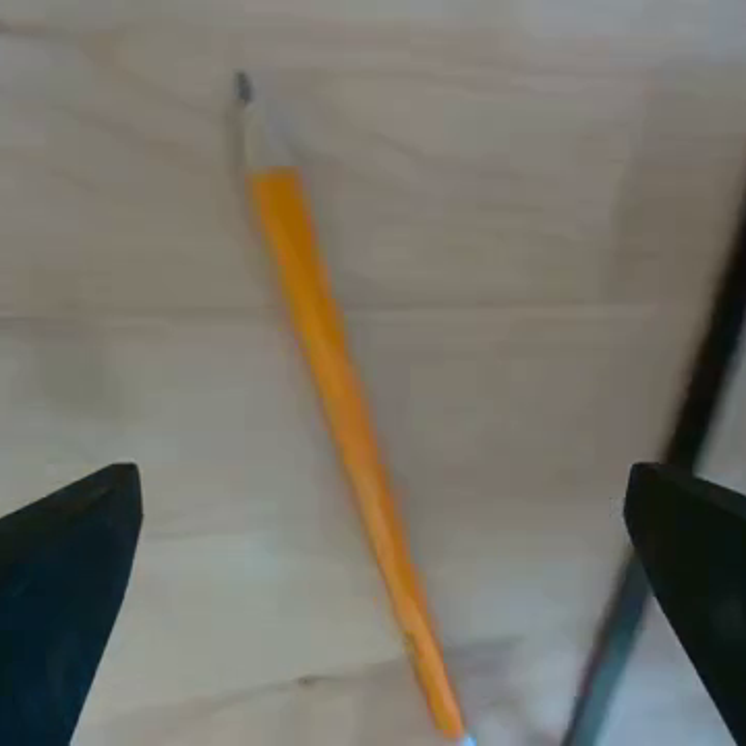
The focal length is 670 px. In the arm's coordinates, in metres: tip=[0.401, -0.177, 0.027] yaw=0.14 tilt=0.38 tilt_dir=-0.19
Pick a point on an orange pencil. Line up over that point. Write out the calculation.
Orange pencil: at (332, 394)
Spot straight below the gripper: (313, 412)
Error right in the image ~ 0.004 m
Error up in the image ~ 0.005 m
Image right, in the arm's axes = (cos(yaw), sin(yaw)) = (cos(0.14), sin(0.14)) = (0.990, 0.140)
Image up, in the arm's axes = (-sin(yaw), cos(yaw)) = (-0.140, 0.990)
Move = error right * image right + error up * image up = 0.004 * (0.990, 0.140) + 0.005 * (-0.140, 0.990) = (0.003, 0.006) m
New position = tip + move = (0.401, -0.177) + (0.003, 0.006) = (0.404, -0.171) m
Distance to move = sqrt(0.003**2 + 0.006**2) = 0.007 m
Lined up to begin with (within 0.02 m)? 0.007 < 0.02, so yes
